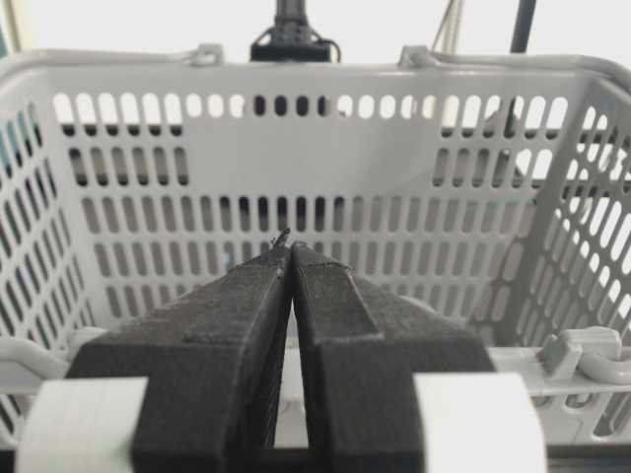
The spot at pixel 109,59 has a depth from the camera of 384 mm.
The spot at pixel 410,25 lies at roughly 952 mm from the camera.
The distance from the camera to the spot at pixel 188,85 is 394 mm.
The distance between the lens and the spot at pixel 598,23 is 981 mm.
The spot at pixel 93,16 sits 940 mm from the camera.
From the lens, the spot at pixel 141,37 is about 957 mm away.
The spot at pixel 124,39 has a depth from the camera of 958 mm.
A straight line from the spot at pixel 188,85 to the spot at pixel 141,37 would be 625 mm long.
